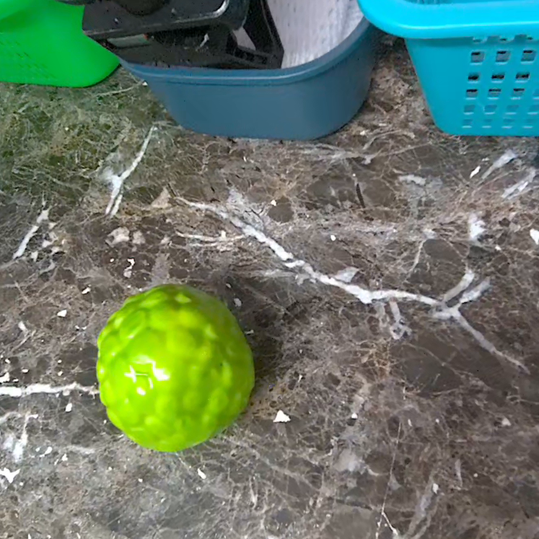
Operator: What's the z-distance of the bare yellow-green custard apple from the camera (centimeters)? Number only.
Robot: 20.7
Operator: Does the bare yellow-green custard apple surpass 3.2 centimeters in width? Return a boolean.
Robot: true
